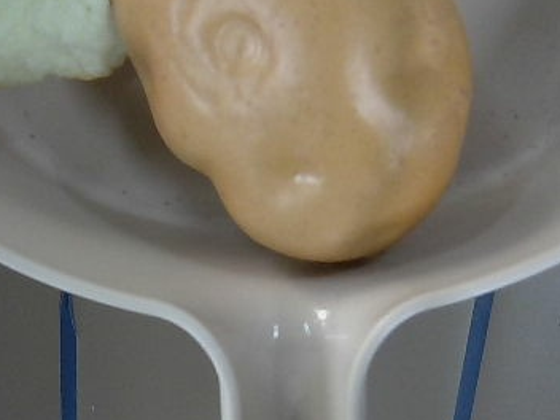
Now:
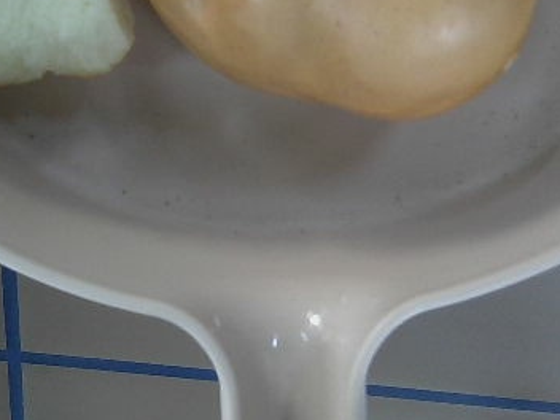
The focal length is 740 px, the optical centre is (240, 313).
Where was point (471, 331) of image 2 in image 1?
out of view
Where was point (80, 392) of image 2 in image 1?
out of view
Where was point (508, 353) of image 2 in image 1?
out of view
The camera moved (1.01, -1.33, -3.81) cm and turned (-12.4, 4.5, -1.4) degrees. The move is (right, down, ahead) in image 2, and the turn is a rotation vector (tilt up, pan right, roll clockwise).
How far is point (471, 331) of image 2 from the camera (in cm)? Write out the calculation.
In image 1: out of view, so can't triangulate
Depth by eye: about 52.1 cm
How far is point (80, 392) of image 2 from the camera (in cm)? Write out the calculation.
In image 1: out of view, so can't triangulate
Depth by eye: about 54.8 cm
